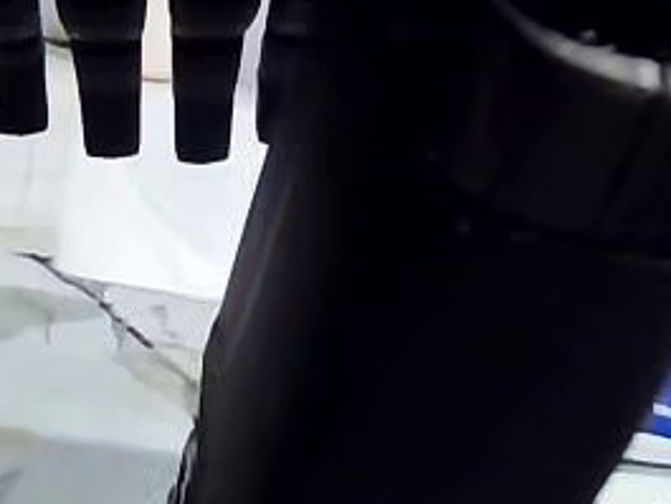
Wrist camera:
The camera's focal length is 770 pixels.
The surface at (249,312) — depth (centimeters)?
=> 6 centimeters from the camera.
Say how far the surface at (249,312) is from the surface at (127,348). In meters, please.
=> Best guess: 0.14 meters.
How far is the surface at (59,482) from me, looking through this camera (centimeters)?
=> Roughly 16 centimeters.
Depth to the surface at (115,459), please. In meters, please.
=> 0.16 meters or so.
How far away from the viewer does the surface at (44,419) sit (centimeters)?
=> Somewhere near 16 centimeters.
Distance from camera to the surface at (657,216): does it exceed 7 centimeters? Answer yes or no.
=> No
